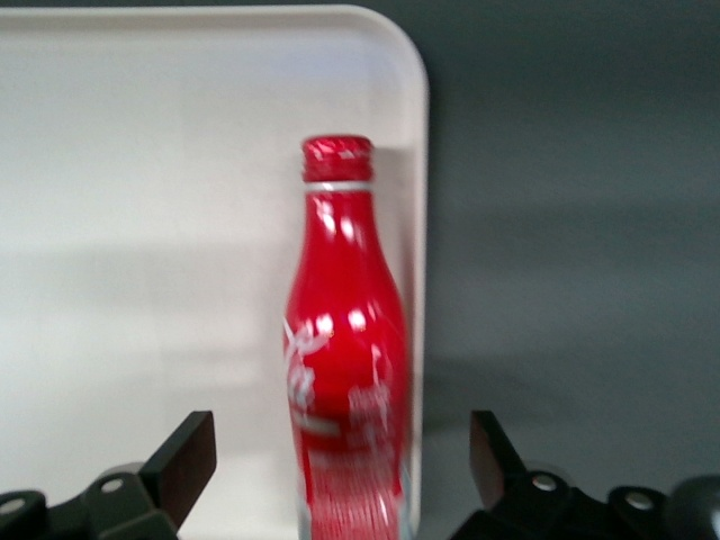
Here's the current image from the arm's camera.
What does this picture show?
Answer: A red bottle with white lettering lies on a white tray, with the two black jaws of my gripper at the bottom of the view.
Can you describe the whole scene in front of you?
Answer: A white tray with a raised rim and rounded corner covers the left side of the view, resting on a dark grey surface. A shiny red bottle with a red cap is near the tray's right edge, and its white lettering is blurry. The black jaws of my gripper reach in from the bottom left and bottom right.
Estimate how far the tray @ [147, 225] lies from point [333, 257] in the physical scene. In cm, please.
Answer: Around 10.3 centimetres.
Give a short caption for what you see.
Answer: Red bottle on a white tray
